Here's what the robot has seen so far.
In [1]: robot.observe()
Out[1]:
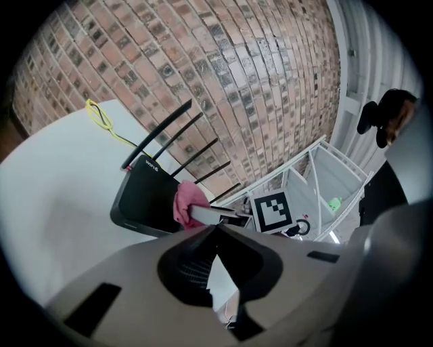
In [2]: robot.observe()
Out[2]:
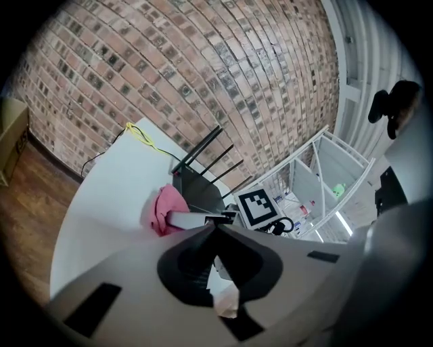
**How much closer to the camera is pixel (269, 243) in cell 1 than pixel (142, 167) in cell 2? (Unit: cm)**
18.4 cm

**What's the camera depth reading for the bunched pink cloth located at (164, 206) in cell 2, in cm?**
16.8 cm

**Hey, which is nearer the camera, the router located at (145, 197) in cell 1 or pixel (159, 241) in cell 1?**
Pixel (159, 241) in cell 1

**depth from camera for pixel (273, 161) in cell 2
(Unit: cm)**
88.5 cm

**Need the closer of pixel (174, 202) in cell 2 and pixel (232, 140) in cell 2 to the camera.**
Pixel (174, 202) in cell 2

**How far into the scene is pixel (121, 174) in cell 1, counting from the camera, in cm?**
18.7 cm

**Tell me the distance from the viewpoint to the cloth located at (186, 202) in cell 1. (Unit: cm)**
19.7 cm

